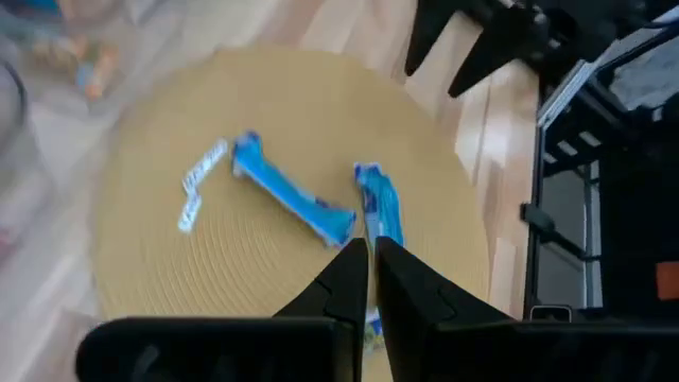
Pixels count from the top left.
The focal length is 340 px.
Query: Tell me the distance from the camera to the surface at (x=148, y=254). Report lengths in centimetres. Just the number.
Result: 24.3
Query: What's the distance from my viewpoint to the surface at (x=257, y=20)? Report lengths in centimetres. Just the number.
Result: 35.1
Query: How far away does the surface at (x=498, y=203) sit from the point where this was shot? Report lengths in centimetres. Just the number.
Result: 43.3
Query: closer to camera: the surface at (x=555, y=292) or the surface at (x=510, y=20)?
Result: surface at (x=510, y=20)
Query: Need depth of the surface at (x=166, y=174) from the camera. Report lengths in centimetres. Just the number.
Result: 26.5
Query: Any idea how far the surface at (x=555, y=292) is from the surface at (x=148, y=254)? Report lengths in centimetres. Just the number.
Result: 201.7
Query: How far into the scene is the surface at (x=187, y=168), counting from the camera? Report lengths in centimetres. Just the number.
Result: 27.3
